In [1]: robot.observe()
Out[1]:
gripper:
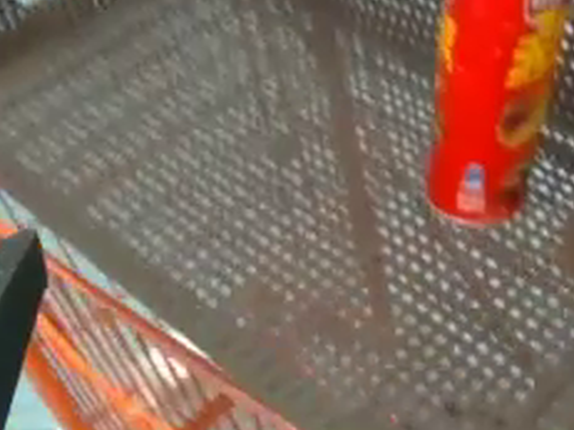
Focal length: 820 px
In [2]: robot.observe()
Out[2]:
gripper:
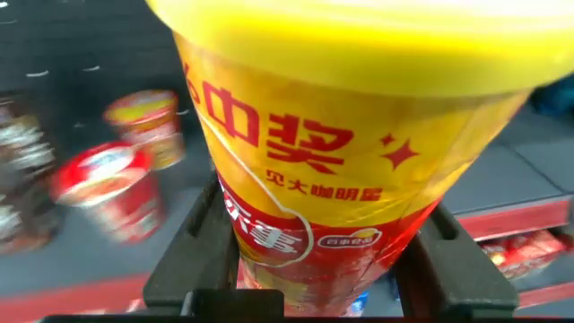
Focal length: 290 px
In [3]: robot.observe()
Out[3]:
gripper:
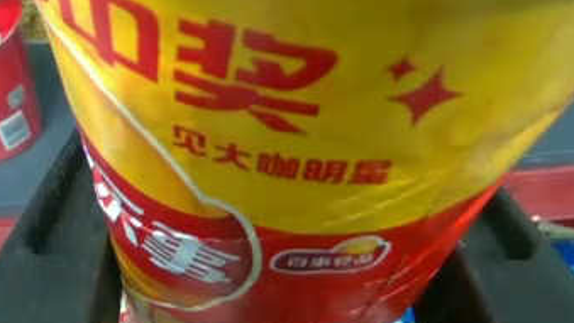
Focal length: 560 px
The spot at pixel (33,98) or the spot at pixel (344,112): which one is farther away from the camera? the spot at pixel (33,98)
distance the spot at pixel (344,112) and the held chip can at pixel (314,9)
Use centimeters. about 1.1 centimetres
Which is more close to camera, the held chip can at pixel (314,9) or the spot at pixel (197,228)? the held chip can at pixel (314,9)
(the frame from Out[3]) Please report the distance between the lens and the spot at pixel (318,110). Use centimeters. about 4.9 centimetres
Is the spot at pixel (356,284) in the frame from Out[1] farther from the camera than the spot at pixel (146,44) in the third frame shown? yep
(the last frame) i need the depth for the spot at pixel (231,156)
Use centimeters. about 5.5 centimetres
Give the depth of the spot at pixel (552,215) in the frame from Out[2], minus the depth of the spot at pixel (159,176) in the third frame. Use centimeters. 39.8 centimetres
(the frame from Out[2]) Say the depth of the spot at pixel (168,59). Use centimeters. about 47.4 centimetres
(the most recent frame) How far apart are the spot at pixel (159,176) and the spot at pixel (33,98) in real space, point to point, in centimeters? about 36.4 centimetres
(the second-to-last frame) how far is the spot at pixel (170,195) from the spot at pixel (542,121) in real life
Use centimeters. about 70.1 centimetres
